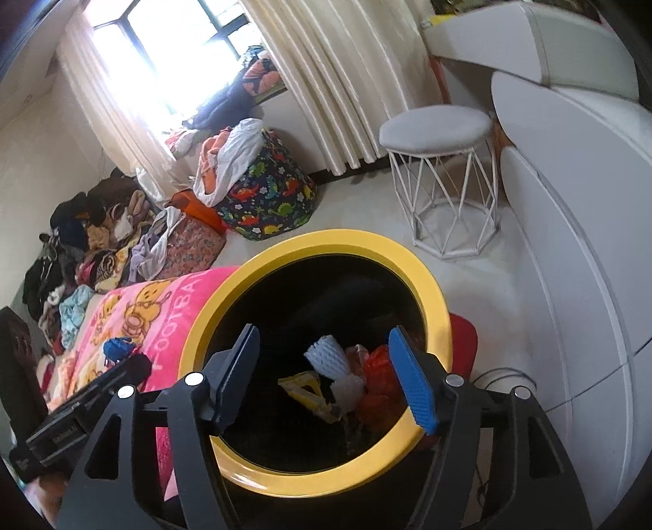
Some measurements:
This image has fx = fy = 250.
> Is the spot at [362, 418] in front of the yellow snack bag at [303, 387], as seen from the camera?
yes
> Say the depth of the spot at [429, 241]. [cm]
87.6 cm from the camera.
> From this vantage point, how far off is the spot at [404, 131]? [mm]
That's 605 mm.
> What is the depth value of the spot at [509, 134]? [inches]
I'd say 15.3 in.
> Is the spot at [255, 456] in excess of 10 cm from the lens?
yes
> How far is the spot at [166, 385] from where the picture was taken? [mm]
The camera is 265 mm from the spot at [166, 385].
